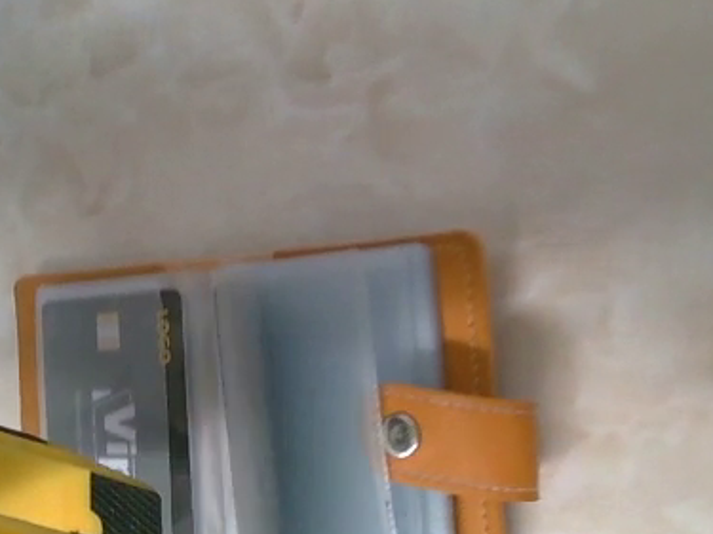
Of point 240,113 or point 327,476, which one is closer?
point 327,476

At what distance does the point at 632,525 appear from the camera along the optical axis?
166 millimetres

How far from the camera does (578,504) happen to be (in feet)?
0.56

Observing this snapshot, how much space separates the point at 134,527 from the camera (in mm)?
160

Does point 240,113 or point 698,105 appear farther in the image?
point 240,113

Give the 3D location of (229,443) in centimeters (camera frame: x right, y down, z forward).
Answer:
(-3.4, 4.8, 19.9)

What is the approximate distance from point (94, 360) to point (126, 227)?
4.2cm

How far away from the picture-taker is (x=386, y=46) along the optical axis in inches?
7.84

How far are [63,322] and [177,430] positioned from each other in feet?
0.18

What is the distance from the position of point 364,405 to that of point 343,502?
25mm

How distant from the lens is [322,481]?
0.18m

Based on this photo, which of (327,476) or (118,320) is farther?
(118,320)

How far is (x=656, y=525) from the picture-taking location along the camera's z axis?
163 millimetres

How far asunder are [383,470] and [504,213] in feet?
0.23

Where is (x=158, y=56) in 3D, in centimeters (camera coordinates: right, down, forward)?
(-6.0, -6.4, 23.2)

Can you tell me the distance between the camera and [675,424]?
6.42 inches

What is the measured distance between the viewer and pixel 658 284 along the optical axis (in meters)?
0.17
